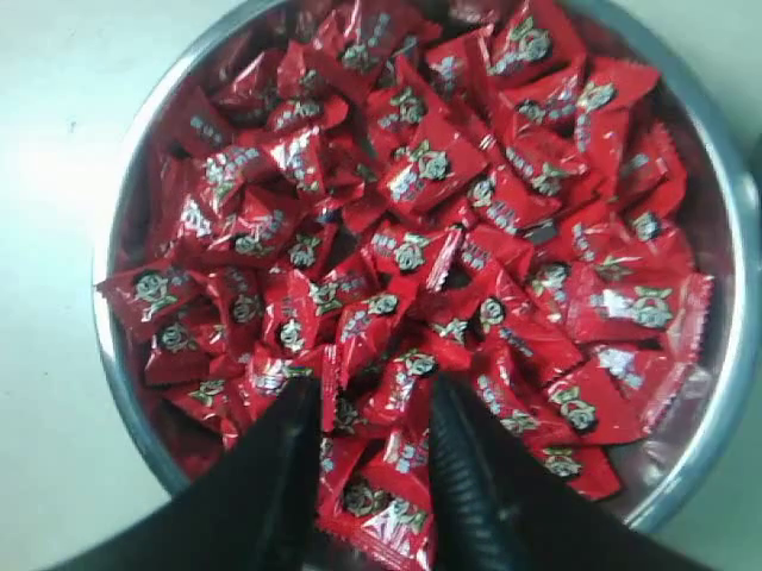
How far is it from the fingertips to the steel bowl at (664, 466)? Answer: 112 mm.
